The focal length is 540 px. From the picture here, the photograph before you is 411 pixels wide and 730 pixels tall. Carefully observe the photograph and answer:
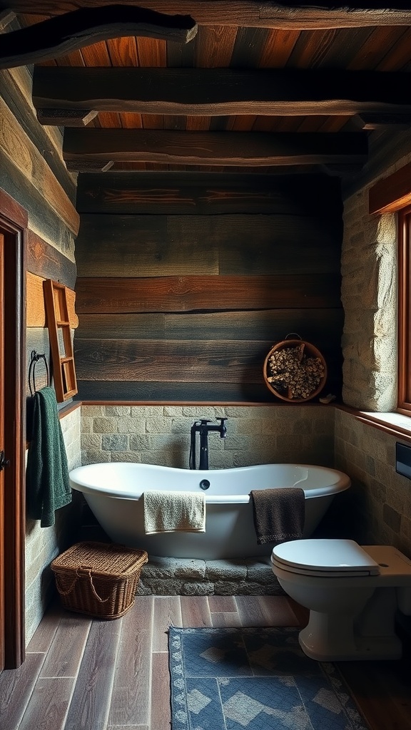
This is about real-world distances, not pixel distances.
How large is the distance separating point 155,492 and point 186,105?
81.6 inches

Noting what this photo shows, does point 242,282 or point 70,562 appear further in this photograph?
point 242,282

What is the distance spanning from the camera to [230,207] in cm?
411

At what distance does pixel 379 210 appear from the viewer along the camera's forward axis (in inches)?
129

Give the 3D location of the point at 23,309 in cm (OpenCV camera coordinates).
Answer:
(-84, -26, 252)

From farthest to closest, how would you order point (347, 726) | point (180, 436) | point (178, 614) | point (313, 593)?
point (180, 436)
point (178, 614)
point (313, 593)
point (347, 726)

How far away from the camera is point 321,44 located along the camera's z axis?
2424 millimetres

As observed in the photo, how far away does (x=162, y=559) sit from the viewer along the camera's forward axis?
3.28m

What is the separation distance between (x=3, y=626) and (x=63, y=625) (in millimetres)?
482

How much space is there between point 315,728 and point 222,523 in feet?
4.12

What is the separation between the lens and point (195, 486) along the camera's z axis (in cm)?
385

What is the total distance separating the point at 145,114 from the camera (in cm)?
308

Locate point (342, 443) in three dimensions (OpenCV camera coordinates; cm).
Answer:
(97, 56, 386)

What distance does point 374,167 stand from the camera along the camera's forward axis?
11.0ft

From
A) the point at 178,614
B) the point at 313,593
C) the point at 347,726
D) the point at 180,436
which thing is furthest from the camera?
the point at 180,436

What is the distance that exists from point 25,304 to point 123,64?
4.12 feet

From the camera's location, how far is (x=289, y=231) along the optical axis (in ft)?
13.5

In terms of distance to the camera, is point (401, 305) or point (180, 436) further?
point (180, 436)

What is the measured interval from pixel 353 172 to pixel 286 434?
6.18 feet

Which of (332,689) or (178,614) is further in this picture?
(178,614)

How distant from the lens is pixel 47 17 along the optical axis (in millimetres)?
2346

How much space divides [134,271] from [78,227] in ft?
1.74

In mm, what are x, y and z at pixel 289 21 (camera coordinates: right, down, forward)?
(302, -1237, 1950)
